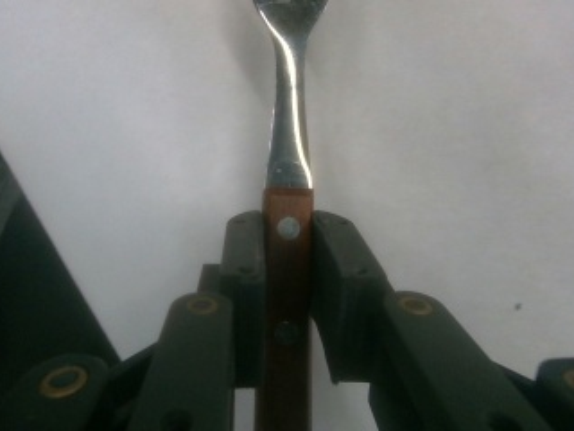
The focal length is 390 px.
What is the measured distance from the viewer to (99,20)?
128 millimetres

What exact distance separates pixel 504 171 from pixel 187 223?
10.5 cm

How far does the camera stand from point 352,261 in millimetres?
76

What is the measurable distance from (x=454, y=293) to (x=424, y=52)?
0.262 ft

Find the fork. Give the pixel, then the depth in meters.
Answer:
(289, 135), 0.091 meters

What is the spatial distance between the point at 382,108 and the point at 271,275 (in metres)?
0.074

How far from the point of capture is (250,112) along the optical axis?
5.09 inches

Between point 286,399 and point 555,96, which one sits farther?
point 555,96

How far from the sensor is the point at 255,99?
0.426 feet

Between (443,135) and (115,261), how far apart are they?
0.380ft

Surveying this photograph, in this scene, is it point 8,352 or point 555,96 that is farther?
point 8,352

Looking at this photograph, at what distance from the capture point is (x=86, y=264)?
0.405 ft

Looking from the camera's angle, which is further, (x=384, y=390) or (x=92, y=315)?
(x=92, y=315)

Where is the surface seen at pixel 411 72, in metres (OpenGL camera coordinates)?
(0.041, 0.047, -0.134)

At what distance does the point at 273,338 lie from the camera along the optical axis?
0.088 metres

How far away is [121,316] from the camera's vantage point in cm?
12.3

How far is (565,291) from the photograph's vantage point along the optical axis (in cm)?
13.2

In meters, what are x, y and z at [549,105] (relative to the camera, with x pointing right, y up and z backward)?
(0.086, 0.036, -0.136)
